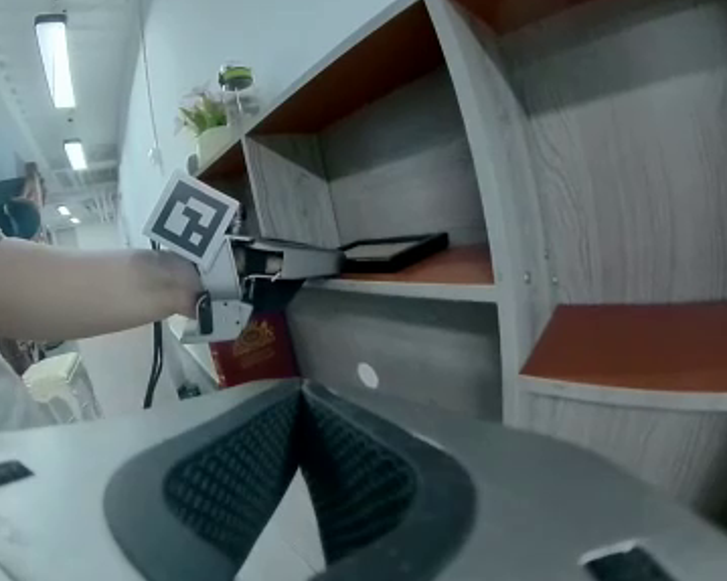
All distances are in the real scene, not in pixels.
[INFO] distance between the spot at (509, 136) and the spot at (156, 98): 1.552 meters.
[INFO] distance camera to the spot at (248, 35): 0.465 meters.
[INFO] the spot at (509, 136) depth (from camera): 0.200 meters.
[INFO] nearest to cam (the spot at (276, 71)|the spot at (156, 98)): The spot at (276, 71).
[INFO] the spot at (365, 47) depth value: 0.206 meters.
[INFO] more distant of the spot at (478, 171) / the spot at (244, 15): The spot at (244, 15).
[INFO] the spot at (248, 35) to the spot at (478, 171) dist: 0.618 meters.
